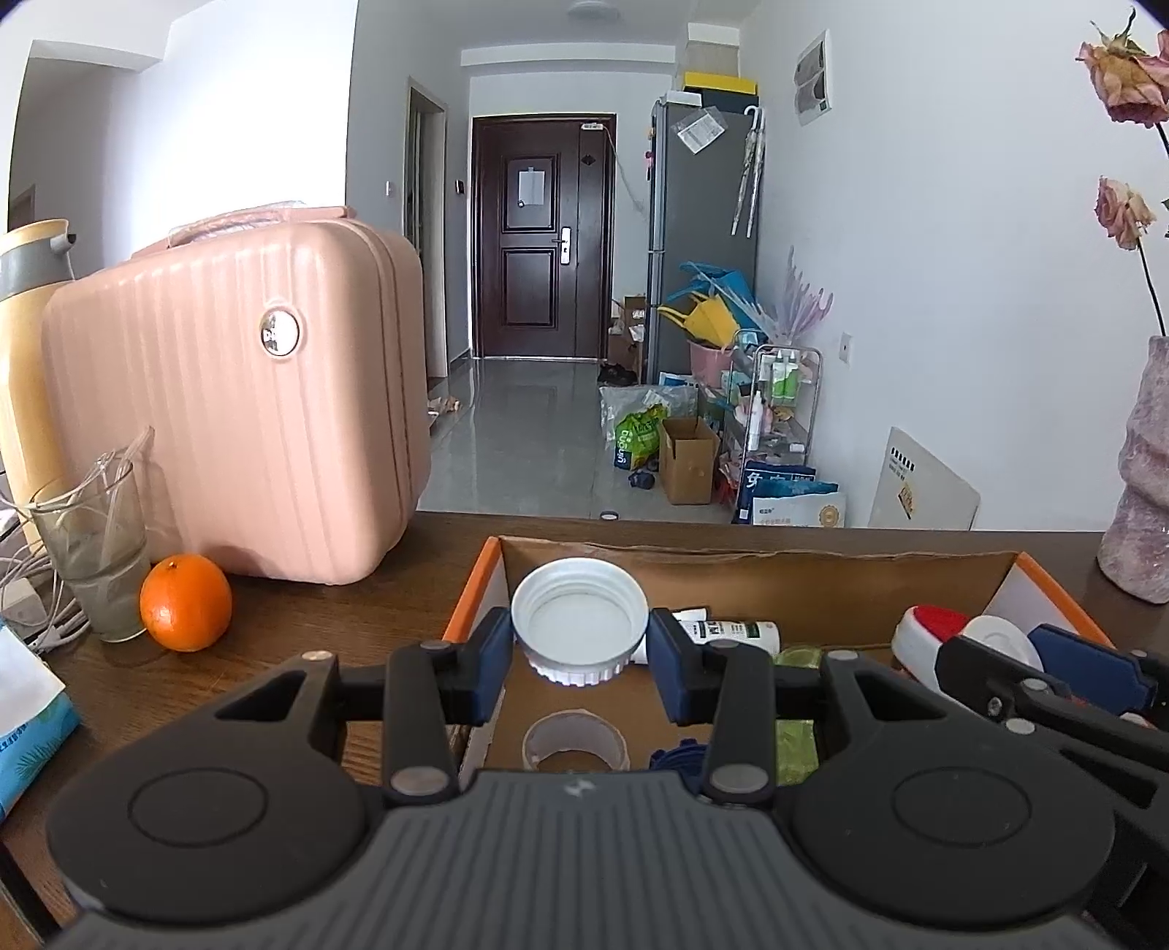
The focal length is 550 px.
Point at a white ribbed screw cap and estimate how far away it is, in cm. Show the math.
Position in the image: (580, 622)
Opposite edges: (524, 646), (642, 590)
Span in the image = sqrt((642 - 524)**2 + (646 - 590)**2) = 131 px
Actual span ~ 3.6 cm
Depth = focal length * actual span / span in the image = 550 * 3.6 / 131 = 15.1 cm
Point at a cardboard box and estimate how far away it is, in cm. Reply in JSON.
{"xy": [760, 571], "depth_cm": 27.9}
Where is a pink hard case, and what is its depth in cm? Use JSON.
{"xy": [242, 408], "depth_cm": 27.4}
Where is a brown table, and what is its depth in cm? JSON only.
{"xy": [283, 620], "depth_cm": 30.9}
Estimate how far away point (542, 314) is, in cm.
443.8
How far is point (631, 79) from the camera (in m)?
3.499
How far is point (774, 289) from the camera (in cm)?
229.8
